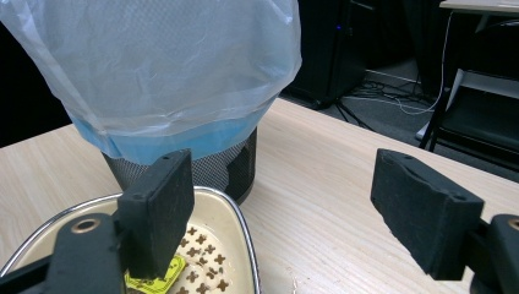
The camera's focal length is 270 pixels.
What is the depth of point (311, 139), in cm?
49.5
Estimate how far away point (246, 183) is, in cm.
35.3
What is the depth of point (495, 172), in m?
1.374
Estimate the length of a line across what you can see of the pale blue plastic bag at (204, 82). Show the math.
Physical size ≈ 19.0 cm
Opposite edges: (47, 82), (290, 82)
Size in the image = 290 - 47 = 243 px
